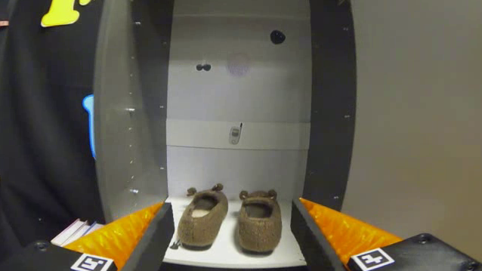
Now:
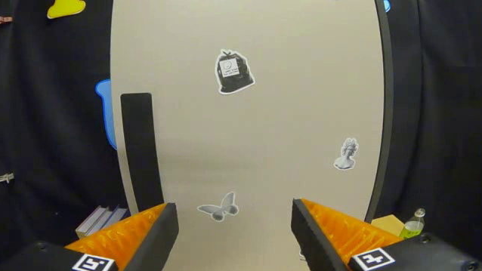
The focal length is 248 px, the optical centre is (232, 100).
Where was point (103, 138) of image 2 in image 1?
[87, 150]
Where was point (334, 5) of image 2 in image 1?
moved
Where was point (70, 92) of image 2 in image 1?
[57, 101]
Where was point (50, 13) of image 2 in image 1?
[44, 21]
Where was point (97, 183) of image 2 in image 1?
[76, 193]
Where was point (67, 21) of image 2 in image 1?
[60, 30]
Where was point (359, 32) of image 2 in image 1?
moved
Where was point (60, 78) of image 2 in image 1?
[48, 86]
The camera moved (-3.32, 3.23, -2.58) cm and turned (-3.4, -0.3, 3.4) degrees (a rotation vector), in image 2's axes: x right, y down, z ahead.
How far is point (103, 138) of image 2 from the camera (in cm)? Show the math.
In image 1: (87, 150)
Lens distortion: too large to triangulate
Estimated depth ~ 72.2 cm
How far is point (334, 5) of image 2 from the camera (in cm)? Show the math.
In image 1: it moved, so can't triangulate
Estimated depth ~ 28.8 cm
